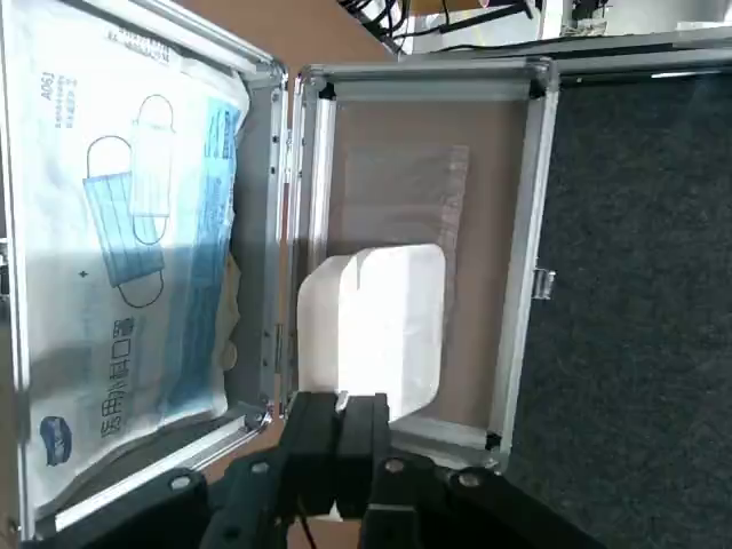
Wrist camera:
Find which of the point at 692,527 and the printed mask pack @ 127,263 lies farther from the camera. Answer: point at 692,527
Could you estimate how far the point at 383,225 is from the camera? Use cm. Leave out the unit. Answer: 30.6
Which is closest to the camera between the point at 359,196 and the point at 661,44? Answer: point at 359,196
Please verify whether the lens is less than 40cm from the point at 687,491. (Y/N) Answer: N
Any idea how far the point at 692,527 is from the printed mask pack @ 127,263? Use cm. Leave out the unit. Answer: 81.6
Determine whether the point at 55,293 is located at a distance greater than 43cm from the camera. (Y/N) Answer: N
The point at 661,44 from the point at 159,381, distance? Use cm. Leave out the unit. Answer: 68.2
